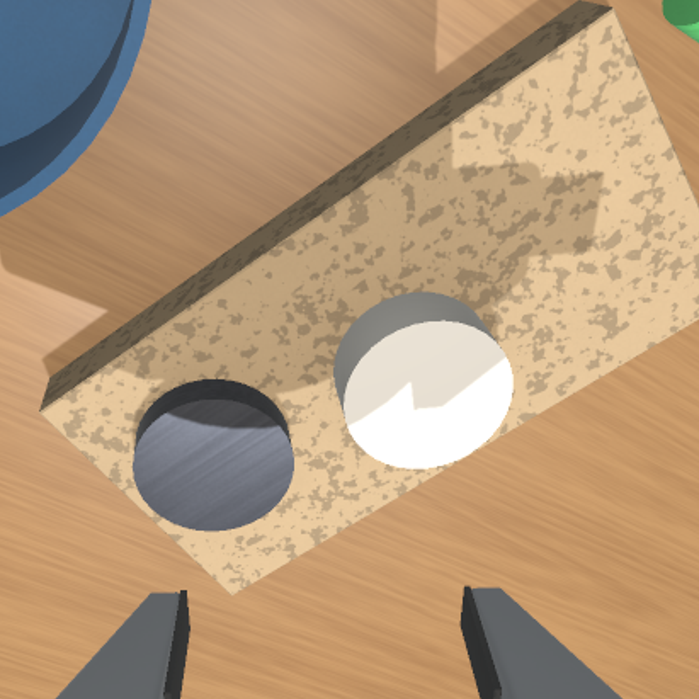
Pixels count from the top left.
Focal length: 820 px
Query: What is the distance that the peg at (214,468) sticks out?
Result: ~0.009 meters.
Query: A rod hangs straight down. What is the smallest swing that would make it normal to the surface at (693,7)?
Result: ~90 degrees.
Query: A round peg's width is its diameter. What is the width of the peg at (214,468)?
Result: ~0.037 meters.
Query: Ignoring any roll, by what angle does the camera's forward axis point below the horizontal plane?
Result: ~61 degrees.
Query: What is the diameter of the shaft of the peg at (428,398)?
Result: ~0.037 meters.
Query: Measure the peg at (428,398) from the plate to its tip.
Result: ~0.015 meters.
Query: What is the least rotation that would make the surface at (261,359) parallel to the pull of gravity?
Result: ~90 degrees.
